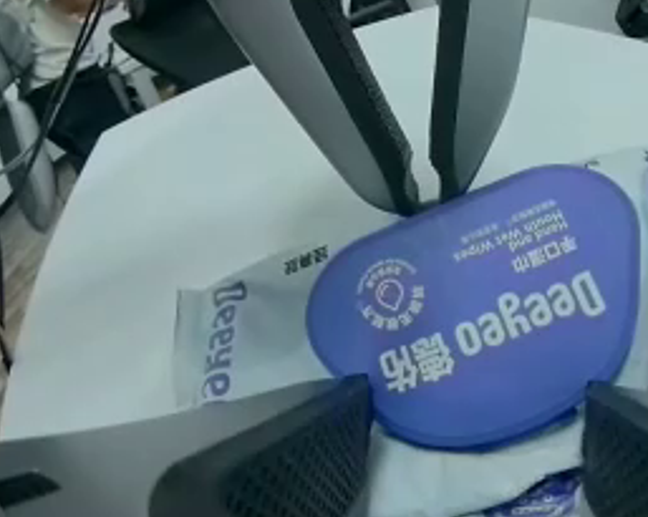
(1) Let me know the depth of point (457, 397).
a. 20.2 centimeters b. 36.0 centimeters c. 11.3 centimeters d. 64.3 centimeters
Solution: c. 11.3 centimeters
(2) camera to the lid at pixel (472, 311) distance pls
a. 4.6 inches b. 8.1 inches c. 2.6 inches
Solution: a. 4.6 inches
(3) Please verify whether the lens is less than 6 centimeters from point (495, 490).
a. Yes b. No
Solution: b. No
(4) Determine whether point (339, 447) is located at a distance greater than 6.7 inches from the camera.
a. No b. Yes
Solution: a. No
